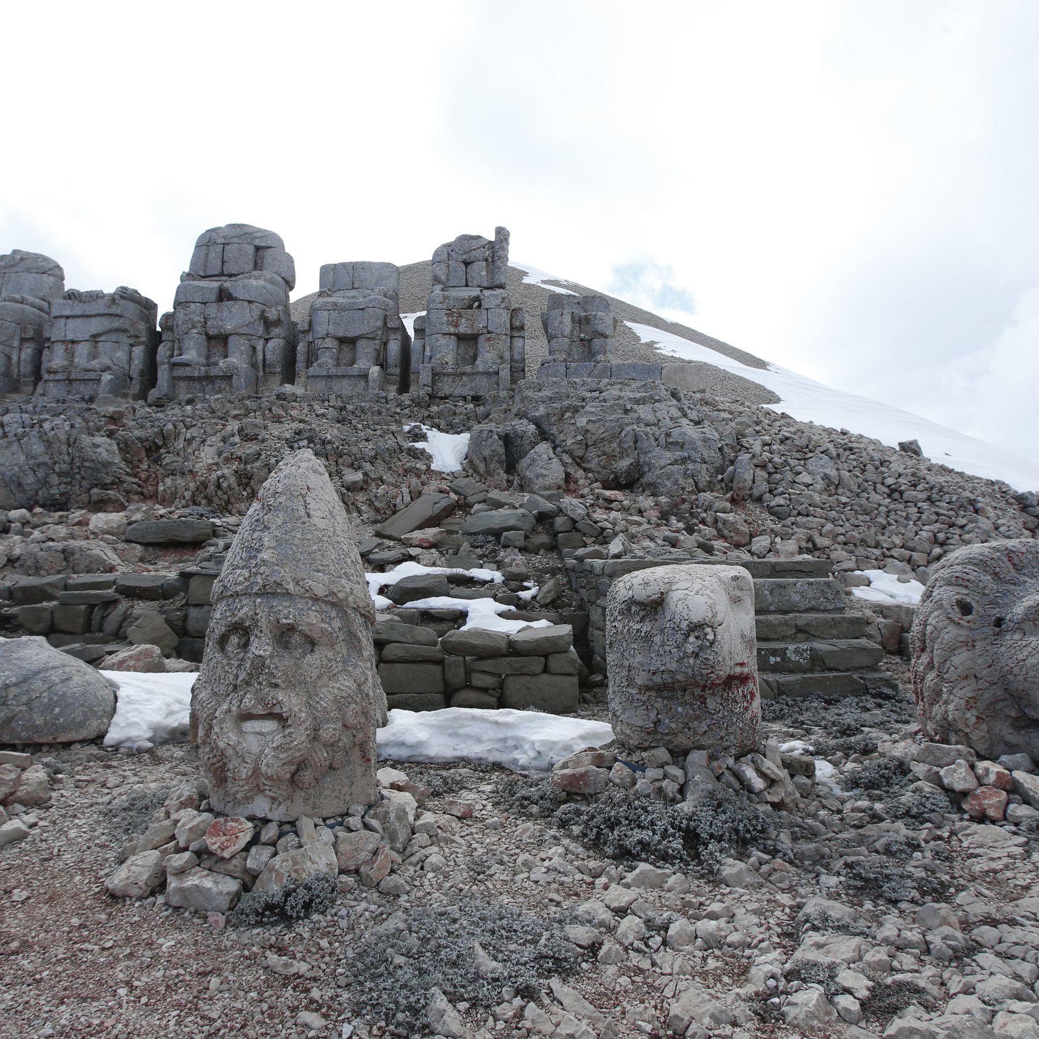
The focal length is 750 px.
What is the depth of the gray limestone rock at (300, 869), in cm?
301.4
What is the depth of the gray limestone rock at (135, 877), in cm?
305.7
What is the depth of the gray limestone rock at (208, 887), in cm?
292.6
